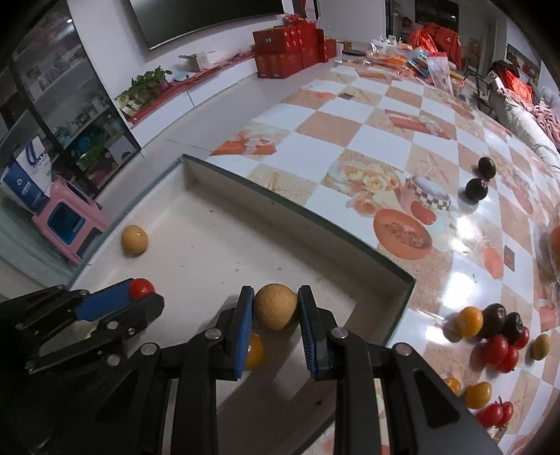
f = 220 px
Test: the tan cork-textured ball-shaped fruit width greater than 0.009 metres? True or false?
True.
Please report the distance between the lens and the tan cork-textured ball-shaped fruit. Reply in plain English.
The scene depth at the tan cork-textured ball-shaped fruit is 0.103 metres.
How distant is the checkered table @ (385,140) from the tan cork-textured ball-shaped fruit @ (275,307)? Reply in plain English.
Measured point to point, the tan cork-textured ball-shaped fruit and the checkered table are 0.218 metres apart.
